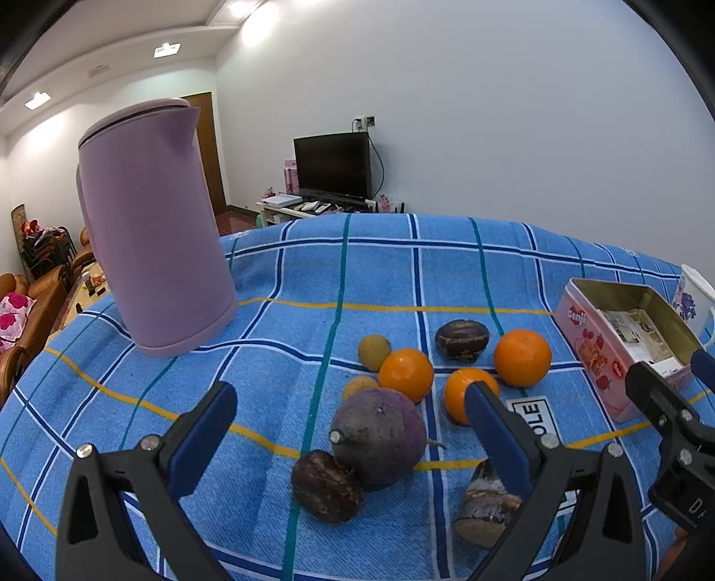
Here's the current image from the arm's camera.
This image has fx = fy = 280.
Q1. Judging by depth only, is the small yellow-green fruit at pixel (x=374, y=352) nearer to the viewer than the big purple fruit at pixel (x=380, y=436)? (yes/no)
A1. No

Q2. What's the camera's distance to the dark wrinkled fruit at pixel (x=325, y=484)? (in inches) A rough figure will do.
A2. 4 in

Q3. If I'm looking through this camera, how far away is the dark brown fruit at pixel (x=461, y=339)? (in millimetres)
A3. 191 mm

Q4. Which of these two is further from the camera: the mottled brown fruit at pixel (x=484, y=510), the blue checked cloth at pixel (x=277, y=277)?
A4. The blue checked cloth

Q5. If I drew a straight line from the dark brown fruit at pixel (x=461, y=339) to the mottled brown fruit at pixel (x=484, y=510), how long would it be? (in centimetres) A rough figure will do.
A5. 13 cm

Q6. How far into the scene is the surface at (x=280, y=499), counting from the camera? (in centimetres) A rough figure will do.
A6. 12 cm

